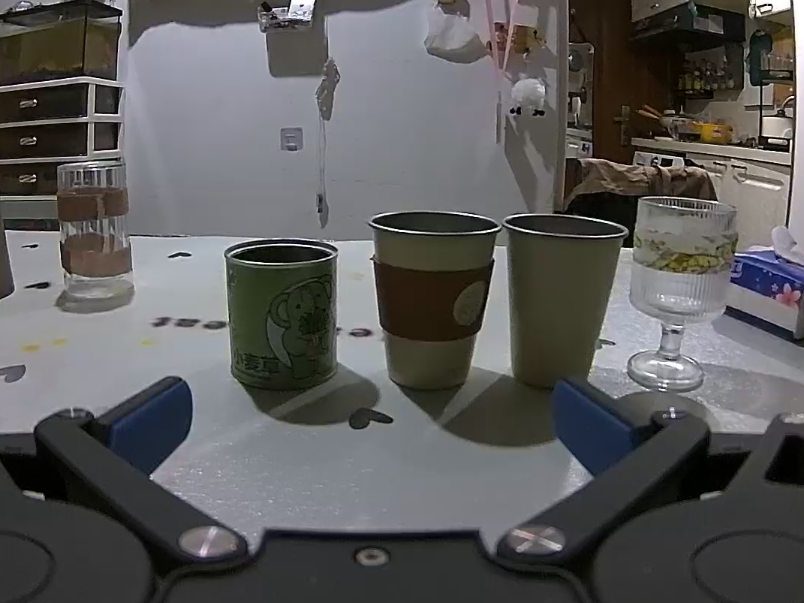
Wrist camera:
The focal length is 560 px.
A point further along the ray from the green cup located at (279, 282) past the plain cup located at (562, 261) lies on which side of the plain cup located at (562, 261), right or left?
right
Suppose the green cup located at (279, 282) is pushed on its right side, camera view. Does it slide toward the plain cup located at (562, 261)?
no
